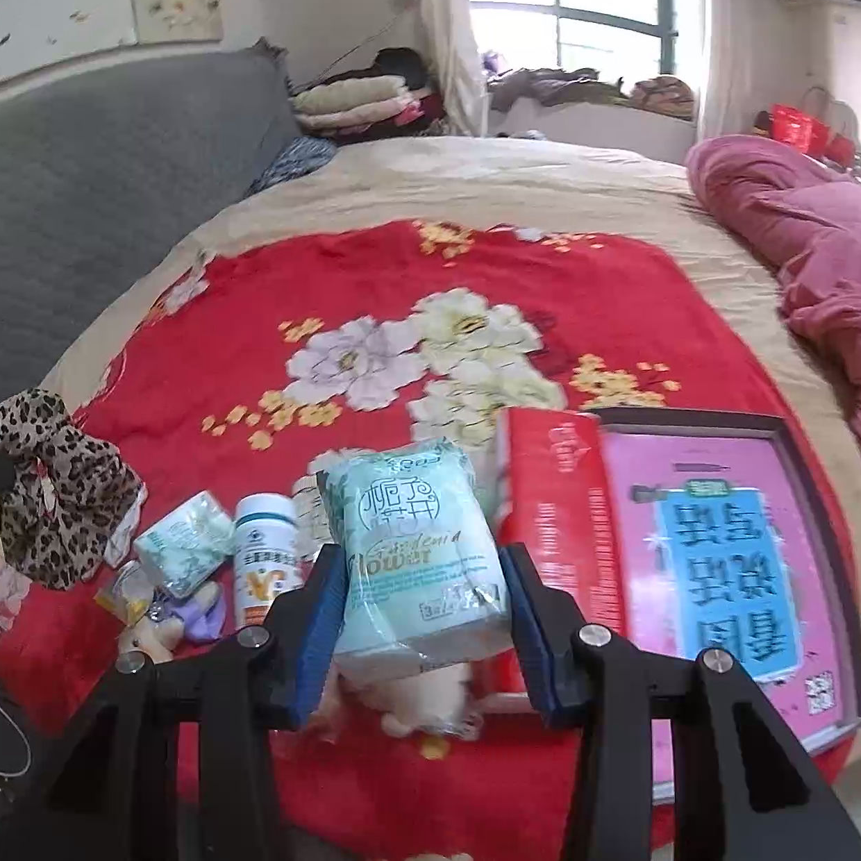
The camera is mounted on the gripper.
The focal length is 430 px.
Q: For this photo, is the red box located at (x=555, y=498) or the mint green tissue pack closer to the camera?
A: It looks like the mint green tissue pack is nearer.
Q: Quick check: width of the mint green tissue pack? A rough figure will do.
A: Around 40 mm across.
